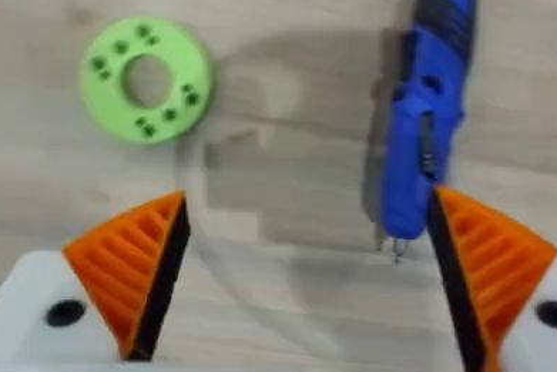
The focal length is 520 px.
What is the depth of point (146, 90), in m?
0.385
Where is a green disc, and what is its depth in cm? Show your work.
Pixel: (138, 37)
Edge pixels: (80, 80), (210, 80)
Size in the image = 210 − 80 = 130 px
Actual size ≈ 9.0 cm
Depth = focal length × actual size ÷ size in the image = 520 × 9.0 ÷ 130 = 36.0 cm
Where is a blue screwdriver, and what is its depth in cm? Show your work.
Pixel: (426, 103)
Edge pixels: (391, 102), (462, 115)
Size in the image = √((462 − 391)² + (115 − 102)²) = 72 px
Actual size ≈ 5.2 cm
Depth = focal length × actual size ÷ size in the image = 520 × 5.2 ÷ 72 = 37.6 cm
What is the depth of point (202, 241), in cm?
41.1
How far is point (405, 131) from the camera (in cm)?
37.0
